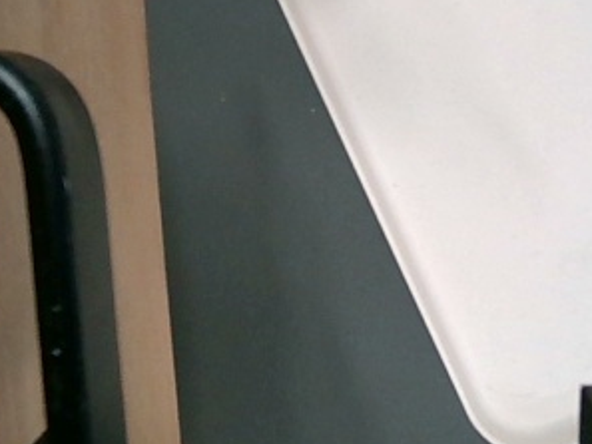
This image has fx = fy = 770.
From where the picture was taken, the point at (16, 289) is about 6.8 inches away.
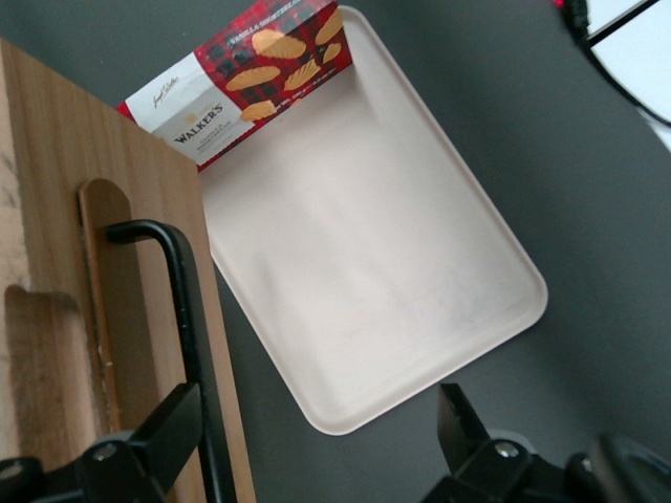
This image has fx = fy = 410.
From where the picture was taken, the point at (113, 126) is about 8.0 inches away.
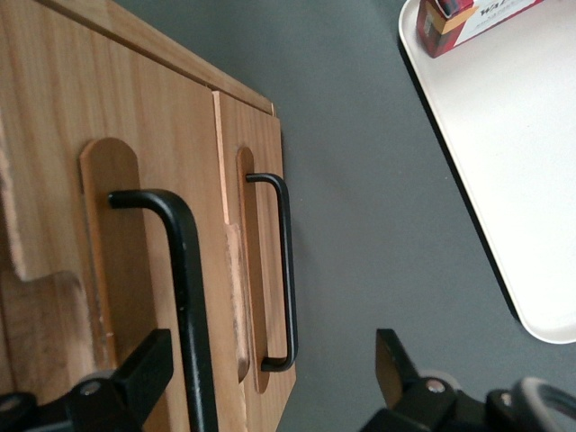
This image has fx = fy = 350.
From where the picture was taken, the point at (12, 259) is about 4.1 inches away.
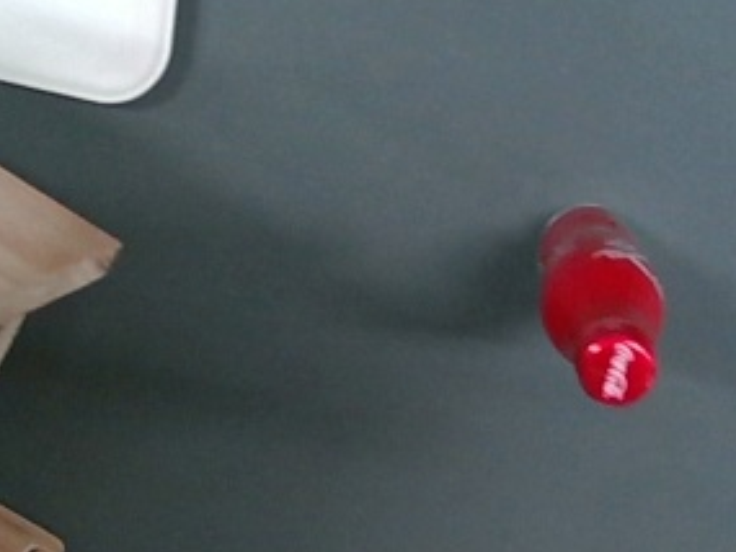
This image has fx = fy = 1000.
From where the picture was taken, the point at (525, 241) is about 20.8 inches away.
